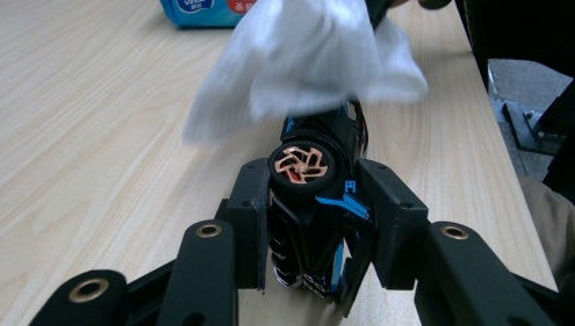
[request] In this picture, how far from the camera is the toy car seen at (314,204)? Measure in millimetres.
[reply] Around 89 millimetres.
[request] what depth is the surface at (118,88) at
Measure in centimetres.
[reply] Around 23.4 centimetres.
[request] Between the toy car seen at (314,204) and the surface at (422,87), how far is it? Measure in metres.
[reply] Around 0.078 metres.
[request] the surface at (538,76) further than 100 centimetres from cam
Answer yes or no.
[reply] Yes.
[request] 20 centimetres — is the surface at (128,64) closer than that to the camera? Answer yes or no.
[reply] No.
